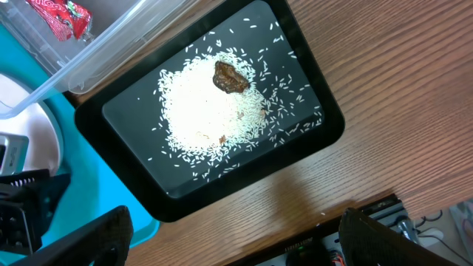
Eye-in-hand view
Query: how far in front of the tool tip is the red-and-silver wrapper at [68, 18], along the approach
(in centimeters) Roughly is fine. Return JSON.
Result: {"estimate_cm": 18}
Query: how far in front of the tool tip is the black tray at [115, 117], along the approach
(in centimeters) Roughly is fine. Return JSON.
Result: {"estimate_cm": 22}
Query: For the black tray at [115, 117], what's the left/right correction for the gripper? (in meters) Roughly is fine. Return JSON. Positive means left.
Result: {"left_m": 0.16}
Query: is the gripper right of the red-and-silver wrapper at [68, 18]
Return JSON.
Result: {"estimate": true}
